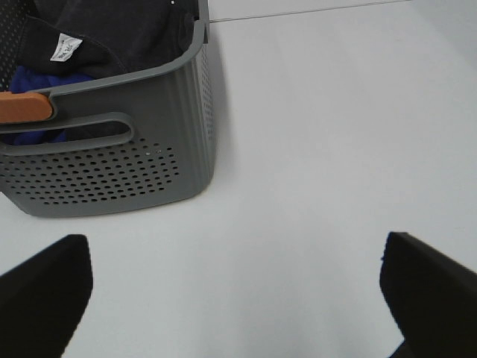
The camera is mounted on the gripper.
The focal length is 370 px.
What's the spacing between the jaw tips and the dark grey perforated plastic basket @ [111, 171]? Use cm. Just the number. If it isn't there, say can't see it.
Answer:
27.3
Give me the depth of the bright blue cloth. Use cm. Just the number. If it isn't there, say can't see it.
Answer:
45.6
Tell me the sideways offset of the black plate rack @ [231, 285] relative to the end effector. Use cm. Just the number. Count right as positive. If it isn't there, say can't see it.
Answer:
can't see it
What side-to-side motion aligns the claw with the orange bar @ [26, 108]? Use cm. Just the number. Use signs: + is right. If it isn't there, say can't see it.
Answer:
-15.5
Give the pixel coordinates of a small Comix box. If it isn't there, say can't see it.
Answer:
can't see it
